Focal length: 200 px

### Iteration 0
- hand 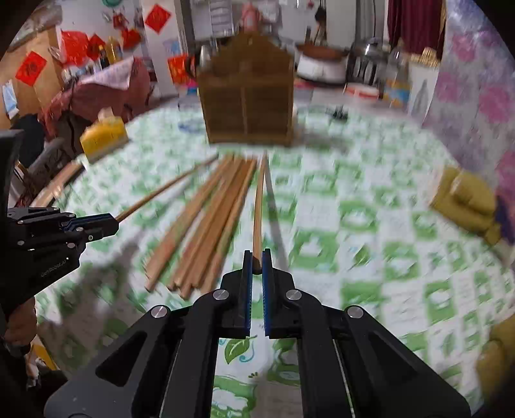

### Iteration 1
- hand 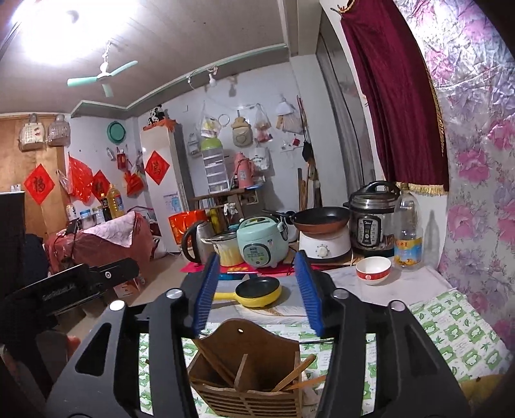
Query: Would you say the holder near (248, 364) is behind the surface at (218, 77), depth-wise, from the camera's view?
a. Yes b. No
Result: b.
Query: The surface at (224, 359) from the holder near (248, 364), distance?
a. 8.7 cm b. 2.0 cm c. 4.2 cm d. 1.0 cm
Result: c.
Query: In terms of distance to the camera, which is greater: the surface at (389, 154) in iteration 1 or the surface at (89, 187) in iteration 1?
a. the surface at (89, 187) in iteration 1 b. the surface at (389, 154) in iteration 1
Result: a.
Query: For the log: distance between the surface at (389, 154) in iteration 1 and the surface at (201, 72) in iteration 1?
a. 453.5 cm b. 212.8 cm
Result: b.
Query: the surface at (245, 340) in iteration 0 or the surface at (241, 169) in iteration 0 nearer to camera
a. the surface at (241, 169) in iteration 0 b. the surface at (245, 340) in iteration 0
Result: b.
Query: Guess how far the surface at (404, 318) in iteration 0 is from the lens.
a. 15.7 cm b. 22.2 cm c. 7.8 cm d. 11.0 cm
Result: d.
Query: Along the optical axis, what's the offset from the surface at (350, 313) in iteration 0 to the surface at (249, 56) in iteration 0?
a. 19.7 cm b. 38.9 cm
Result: a.
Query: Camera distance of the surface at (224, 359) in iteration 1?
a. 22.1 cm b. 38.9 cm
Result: a.
